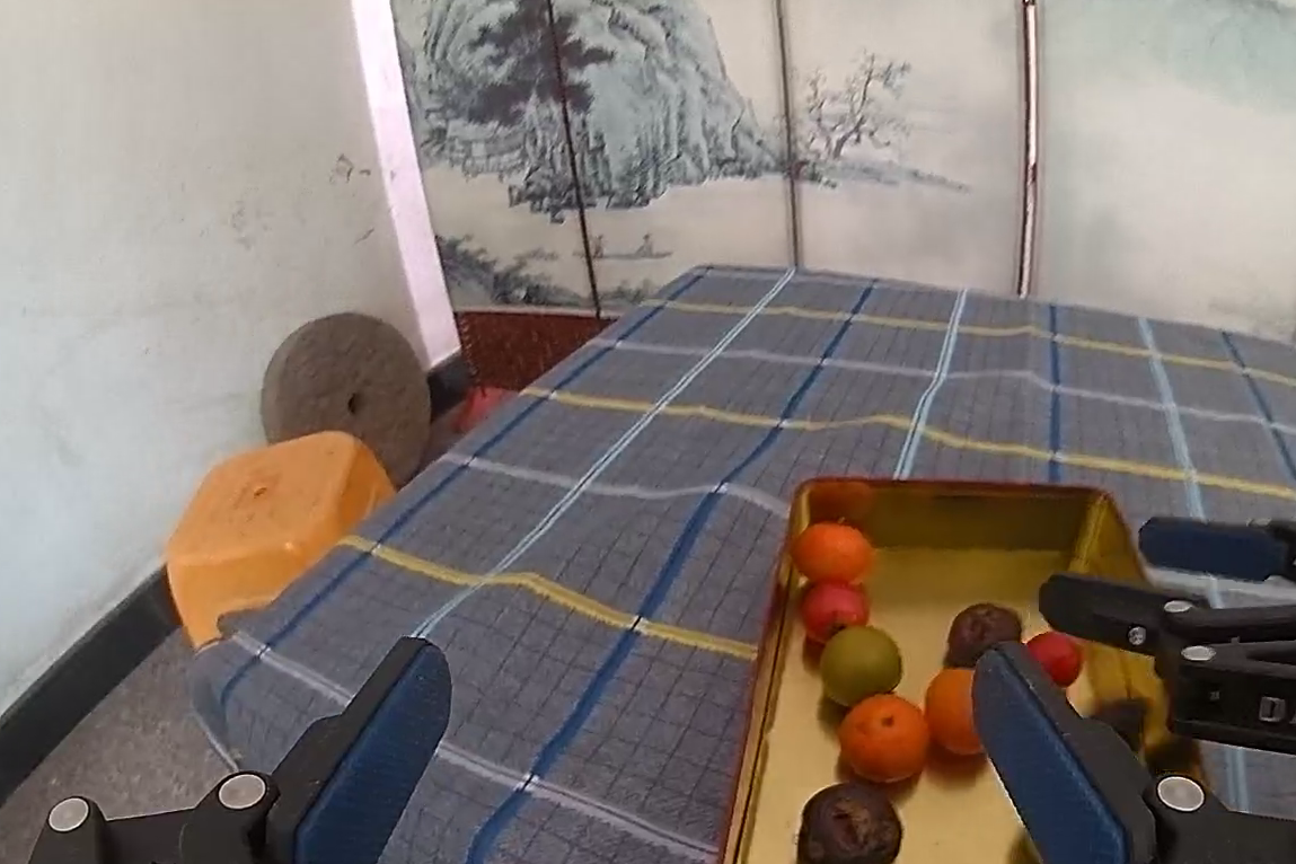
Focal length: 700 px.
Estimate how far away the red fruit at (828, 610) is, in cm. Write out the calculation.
True span ≈ 3.2 cm
Edge pixels: (800, 618), (867, 600)
Span in the image = √((867 − 800)² + (618 − 600)²) = 69 px
Depth = focal length × true span ÷ span in the image = 700 × 3.2 ÷ 69 = 32.5 cm
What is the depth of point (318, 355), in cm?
142.1
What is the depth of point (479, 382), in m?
1.91
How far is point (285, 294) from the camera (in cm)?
139.1
